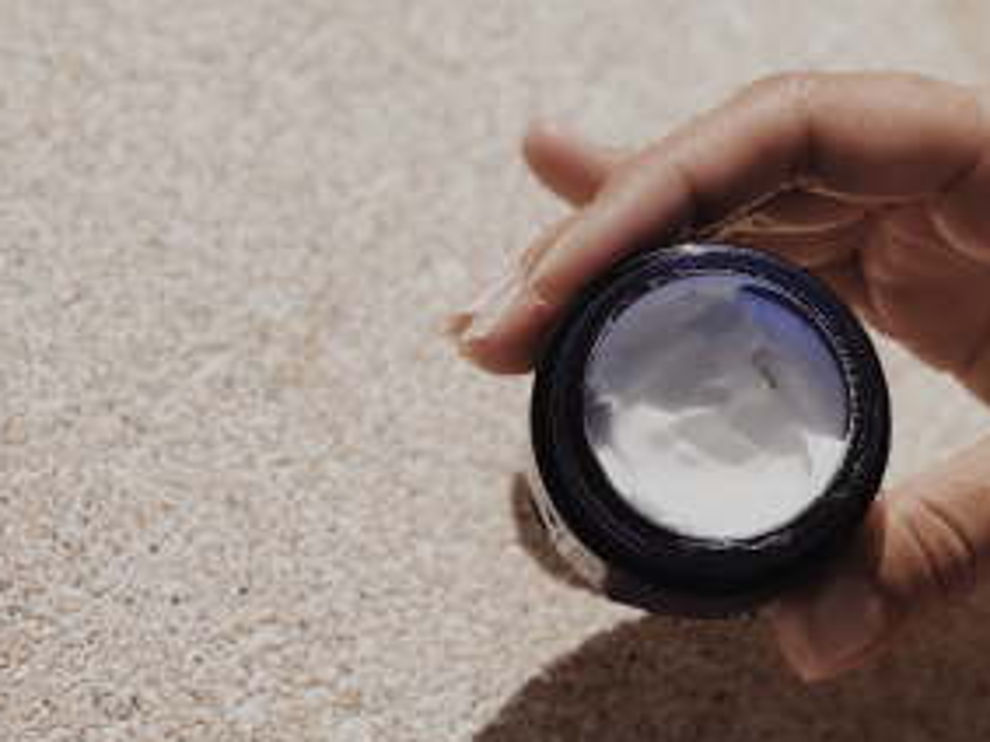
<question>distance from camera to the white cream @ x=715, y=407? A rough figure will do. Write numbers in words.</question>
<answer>Twenty-nine centimetres</answer>
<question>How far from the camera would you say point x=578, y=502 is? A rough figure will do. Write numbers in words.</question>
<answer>Twenty-eight centimetres</answer>
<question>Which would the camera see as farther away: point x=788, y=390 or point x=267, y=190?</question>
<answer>Point x=267, y=190</answer>
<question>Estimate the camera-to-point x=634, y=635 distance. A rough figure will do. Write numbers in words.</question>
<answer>Thirty-six centimetres</answer>
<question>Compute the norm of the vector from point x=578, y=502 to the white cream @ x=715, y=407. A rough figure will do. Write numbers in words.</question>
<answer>Three centimetres</answer>
